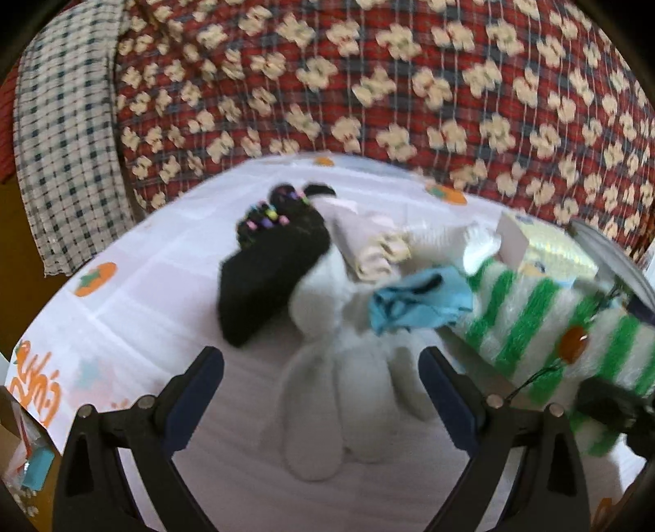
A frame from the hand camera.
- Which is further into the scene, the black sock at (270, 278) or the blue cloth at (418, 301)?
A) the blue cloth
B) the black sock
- B
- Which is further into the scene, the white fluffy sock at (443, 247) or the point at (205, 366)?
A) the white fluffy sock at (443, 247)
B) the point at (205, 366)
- A
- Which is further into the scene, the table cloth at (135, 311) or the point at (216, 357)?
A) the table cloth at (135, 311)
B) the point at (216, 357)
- A
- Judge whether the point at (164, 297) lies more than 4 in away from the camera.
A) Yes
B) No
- A
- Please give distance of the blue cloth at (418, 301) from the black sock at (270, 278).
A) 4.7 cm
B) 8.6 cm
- B
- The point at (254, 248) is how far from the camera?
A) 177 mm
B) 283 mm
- A
